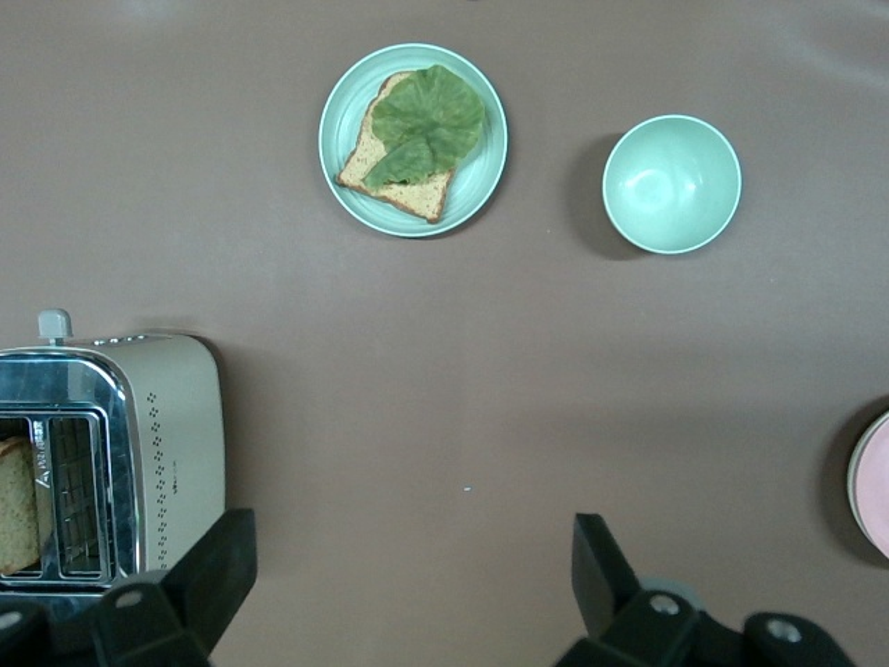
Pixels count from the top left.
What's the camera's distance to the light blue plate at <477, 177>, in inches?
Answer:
22.7 inches
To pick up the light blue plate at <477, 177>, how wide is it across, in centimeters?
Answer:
20.1 centimeters
